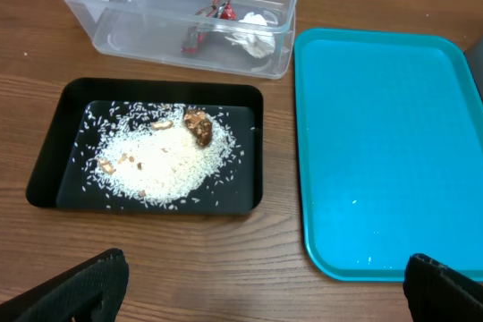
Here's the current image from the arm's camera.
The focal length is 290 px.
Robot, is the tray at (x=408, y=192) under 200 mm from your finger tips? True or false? false
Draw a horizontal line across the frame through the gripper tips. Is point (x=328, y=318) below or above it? below
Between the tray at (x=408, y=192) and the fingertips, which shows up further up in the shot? the tray at (x=408, y=192)
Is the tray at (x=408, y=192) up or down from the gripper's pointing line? down
